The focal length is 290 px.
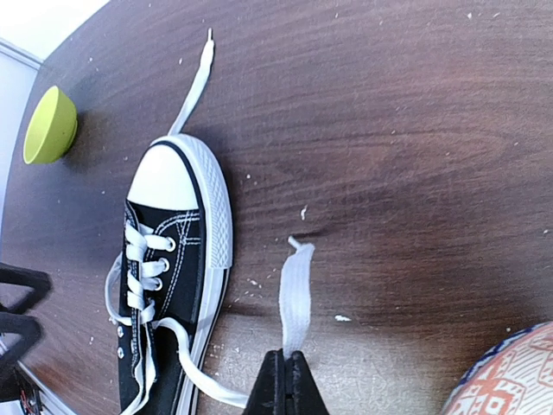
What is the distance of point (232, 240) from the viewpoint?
7.65 inches

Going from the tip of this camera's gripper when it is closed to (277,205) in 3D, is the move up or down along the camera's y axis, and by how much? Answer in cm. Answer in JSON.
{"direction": "up", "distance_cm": 5.5}

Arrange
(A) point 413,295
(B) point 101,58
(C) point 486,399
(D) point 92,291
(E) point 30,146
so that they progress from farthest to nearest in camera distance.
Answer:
(B) point 101,58
(E) point 30,146
(D) point 92,291
(A) point 413,295
(C) point 486,399

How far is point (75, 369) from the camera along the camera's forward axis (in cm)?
26.0

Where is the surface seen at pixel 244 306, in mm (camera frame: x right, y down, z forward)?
(-24, 67, 188)

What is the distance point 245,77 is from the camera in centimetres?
22.2

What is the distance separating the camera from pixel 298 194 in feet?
0.61

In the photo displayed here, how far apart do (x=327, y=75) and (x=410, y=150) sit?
0.08 m

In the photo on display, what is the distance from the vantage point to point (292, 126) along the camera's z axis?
197 millimetres

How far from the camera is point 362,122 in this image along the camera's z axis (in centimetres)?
17.8

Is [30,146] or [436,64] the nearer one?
[436,64]

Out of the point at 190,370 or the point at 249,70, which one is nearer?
the point at 190,370

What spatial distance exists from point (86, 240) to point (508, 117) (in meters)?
0.39

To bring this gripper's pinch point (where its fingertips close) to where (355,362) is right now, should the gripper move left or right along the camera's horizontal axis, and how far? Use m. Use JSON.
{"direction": "right", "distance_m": 0.043}

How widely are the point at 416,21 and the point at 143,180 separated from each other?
232mm

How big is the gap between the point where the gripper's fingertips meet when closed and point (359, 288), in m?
0.08

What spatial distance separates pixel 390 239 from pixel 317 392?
0.11 meters

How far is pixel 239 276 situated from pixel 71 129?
315mm

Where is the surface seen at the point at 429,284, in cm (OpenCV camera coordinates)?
(8.3, 4.4, 14.6)

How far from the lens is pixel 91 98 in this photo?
13.07 inches

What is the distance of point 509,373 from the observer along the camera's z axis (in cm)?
7.6

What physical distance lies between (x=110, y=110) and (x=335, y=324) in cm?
33.3

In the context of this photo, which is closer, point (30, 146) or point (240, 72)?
point (240, 72)

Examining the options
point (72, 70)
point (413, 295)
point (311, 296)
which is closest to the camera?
point (413, 295)

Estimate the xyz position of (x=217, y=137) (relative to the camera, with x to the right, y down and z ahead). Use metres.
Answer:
(-0.050, -0.053, 0.221)

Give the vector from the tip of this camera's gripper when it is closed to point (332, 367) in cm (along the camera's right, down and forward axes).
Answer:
(3.0, 4.4, 6.6)

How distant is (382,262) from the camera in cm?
15.9
